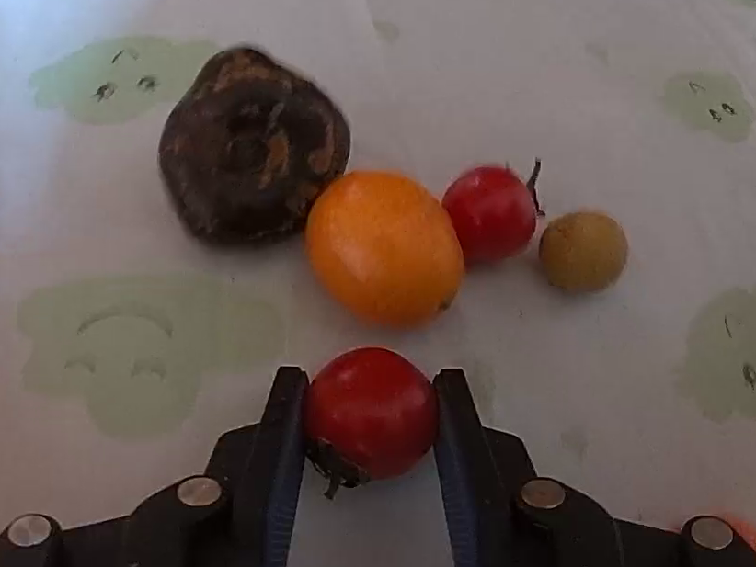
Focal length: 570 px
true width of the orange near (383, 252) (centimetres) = 3.8
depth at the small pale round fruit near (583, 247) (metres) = 0.140
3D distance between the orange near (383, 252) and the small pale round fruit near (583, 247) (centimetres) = 5.6
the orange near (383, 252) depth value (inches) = 4.8
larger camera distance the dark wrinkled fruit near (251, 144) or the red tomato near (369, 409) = dark wrinkled fruit
